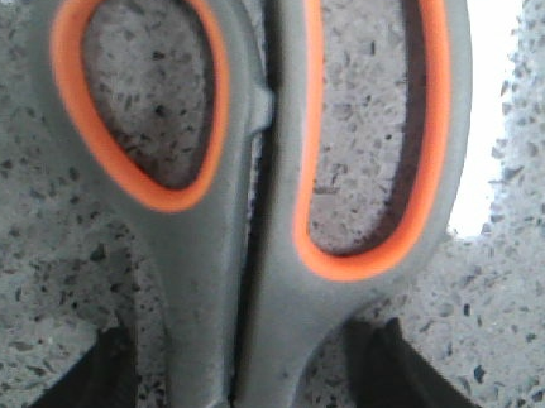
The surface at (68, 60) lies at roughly 0.111 metres from the camera.
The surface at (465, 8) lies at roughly 0.110 metres from the camera.
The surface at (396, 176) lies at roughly 0.121 metres from the camera.
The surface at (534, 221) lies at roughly 0.122 metres from the camera.
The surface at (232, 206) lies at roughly 0.113 metres from the camera.
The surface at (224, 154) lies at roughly 0.111 metres from the camera.
